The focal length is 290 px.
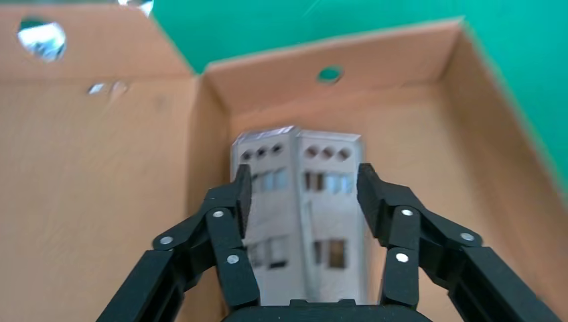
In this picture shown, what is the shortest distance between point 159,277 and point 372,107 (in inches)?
8.62

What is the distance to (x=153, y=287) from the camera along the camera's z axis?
84 millimetres

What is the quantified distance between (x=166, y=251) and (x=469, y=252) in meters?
0.10

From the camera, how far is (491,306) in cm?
8.5

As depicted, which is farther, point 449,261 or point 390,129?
point 390,129

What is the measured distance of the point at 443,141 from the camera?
0.24 metres

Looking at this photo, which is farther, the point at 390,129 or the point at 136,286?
the point at 390,129

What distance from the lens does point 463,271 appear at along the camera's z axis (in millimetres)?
98

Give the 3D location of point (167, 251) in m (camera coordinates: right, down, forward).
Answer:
(-0.041, 0.030, 0.100)

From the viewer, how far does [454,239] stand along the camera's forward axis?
0.337 feet

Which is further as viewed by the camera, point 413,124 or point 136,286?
point 413,124

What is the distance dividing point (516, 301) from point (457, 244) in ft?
0.08

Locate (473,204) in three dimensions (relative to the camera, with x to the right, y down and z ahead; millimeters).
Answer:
(140, 30, 215)

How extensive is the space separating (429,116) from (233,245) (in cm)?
21.3

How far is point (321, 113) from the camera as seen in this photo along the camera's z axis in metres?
0.26

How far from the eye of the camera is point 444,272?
0.363 ft

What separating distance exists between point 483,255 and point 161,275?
0.340ft

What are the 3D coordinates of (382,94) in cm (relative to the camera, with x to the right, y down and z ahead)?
(8.6, -6.2, 25.8)

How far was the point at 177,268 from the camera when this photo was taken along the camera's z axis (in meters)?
0.10

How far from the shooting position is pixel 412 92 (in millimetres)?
255
